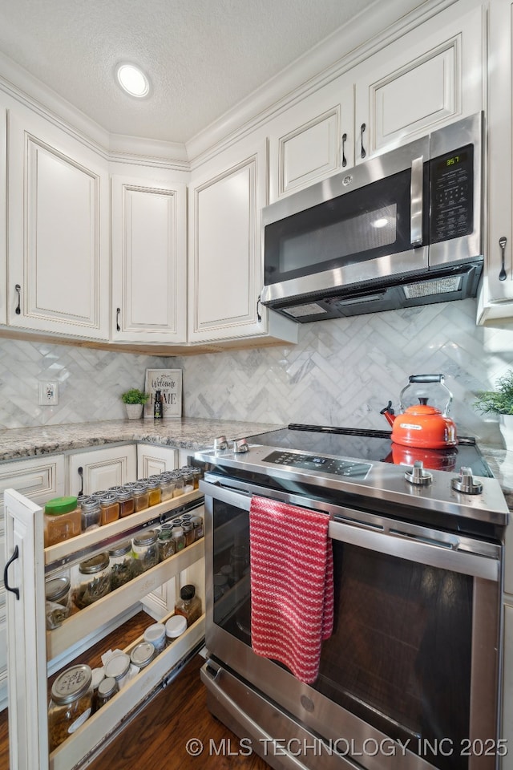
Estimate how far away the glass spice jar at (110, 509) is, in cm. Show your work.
Edges: (108, 492), (108, 524)
Real size ≈ 7.7 cm
Size in pixels = 524 - 492 = 32 px
Focal length ≈ 300 px
Distance = focal length × real size / size in pixels = 300 × 7.7 / 32 = 72.2 cm
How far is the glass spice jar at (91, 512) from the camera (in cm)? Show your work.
Edges: (88, 496), (91, 529)
Real size ≈ 7.8 cm
Size in pixels = √((91 - 88)² + (529 - 496)²) = 33 px
Distance = focal length × real size / size in pixels = 300 × 7.8 / 33 = 70.9 cm
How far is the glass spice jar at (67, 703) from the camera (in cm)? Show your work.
Edges: (87, 665), (50, 752)
Real size ≈ 22.6 cm
Size in pixels = √((87 - 50)² + (752 - 665)²) = 95 px
Distance = focal length × real size / size in pixels = 300 × 22.6 / 95 = 71.4 cm
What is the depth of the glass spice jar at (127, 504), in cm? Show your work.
Edges: (123, 487), (126, 516)
Real size ≈ 7.6 cm
Size in pixels = √((126 - 123)² + (516 - 487)²) = 29 px
Distance = focal length × real size / size in pixels = 300 × 7.6 / 29 = 78.6 cm
